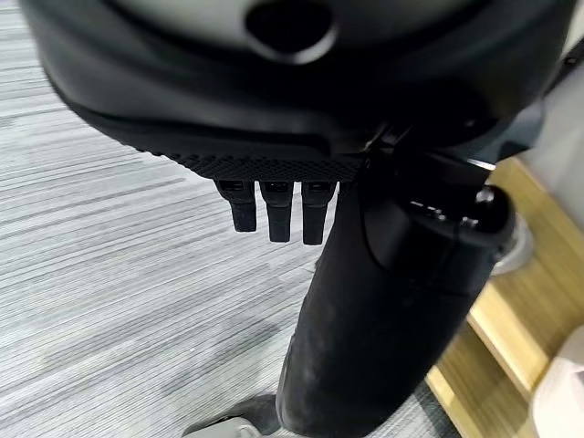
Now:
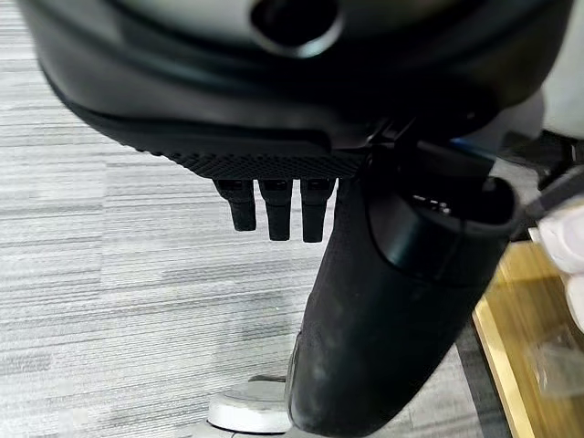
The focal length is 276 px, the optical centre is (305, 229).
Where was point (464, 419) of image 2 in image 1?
hidden
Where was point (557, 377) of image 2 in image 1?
hidden
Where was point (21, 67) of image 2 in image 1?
out of view
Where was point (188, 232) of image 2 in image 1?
[61, 305]
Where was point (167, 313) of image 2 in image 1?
[61, 404]
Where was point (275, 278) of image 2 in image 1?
[181, 320]
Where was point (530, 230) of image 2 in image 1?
hidden
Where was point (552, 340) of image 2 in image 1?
hidden
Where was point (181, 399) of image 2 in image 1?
out of view
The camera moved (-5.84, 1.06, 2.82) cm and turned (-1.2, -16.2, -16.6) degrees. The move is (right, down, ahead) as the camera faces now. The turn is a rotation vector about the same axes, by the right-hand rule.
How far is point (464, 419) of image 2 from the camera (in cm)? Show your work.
Same point in image 1: hidden, so can't triangulate
Estimated depth ≈ 52.0 cm
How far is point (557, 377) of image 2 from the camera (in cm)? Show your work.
Same point in image 1: hidden, so can't triangulate
Estimated depth ≈ 45.4 cm
